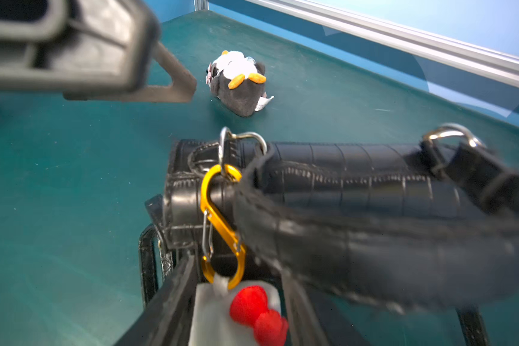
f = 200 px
> Find the left/right offset of the orange S-shaped metal carabiner clip @ x=206, y=202 relative to the tips of the gripper. (in m) Leave out the unit. Use signs: + is right.
-0.015
> Tell me whether the jaws would still fall short of the orange S-shaped metal carabiner clip @ x=206, y=202 once pushed 0.01 meters along their axis. (yes/no)
yes
